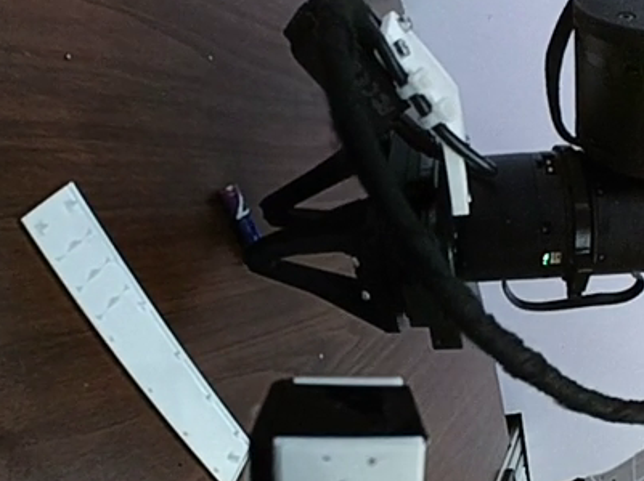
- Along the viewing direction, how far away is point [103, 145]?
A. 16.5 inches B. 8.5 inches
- B.
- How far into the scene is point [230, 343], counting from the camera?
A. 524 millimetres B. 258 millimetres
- B.
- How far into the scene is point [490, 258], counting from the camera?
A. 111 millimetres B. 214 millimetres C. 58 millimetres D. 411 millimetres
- B.
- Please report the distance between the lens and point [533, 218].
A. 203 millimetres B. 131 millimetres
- A.
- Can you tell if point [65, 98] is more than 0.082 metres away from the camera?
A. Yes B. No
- A.
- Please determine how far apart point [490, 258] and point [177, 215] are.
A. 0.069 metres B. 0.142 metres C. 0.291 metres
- B.
